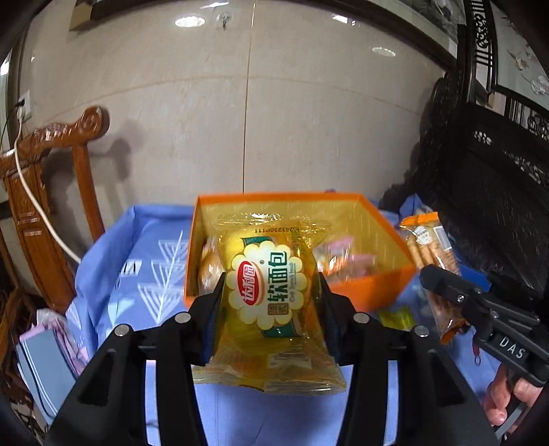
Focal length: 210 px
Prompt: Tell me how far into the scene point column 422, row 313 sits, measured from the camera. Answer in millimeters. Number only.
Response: 304

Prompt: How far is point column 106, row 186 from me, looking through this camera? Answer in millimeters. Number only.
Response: 416

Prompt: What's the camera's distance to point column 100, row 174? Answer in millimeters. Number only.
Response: 392

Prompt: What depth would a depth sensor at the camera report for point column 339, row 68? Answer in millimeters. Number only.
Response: 358

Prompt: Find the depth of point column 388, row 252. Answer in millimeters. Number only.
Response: 343

